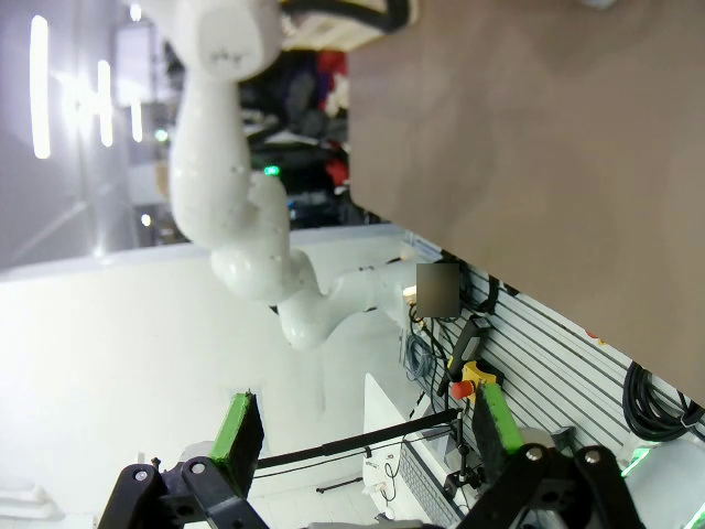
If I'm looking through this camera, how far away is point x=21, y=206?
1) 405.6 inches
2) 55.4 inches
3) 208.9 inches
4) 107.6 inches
2
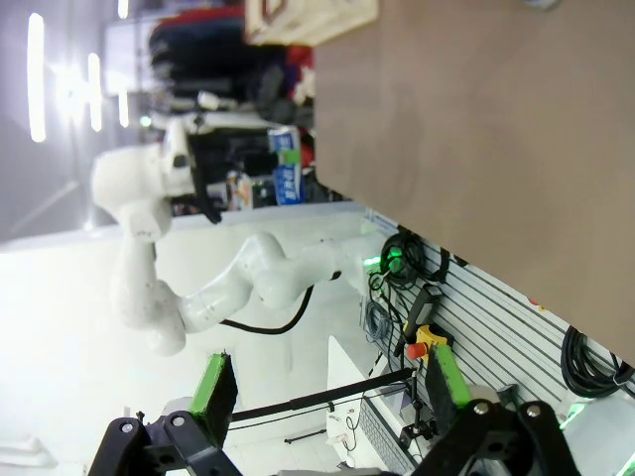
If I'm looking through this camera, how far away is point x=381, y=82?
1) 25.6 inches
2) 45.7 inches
1
